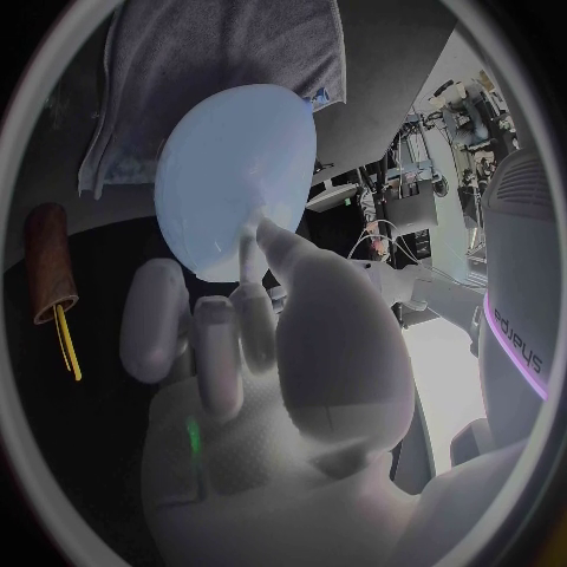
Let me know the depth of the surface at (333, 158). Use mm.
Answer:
It's roughly 419 millimetres from the lens.
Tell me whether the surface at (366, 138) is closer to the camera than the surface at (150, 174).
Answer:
no
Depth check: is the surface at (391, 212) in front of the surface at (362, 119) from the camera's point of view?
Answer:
no
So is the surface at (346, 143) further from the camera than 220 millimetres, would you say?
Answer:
yes
